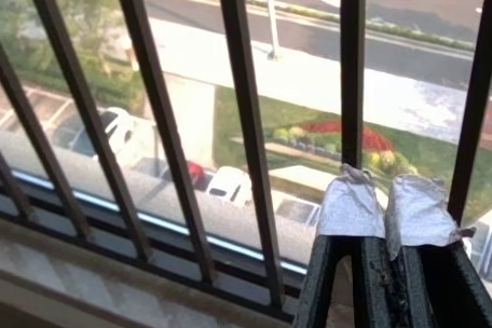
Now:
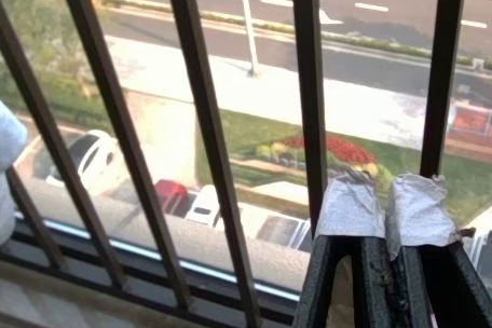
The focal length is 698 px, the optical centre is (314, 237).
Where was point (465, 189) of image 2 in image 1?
[483, 180]
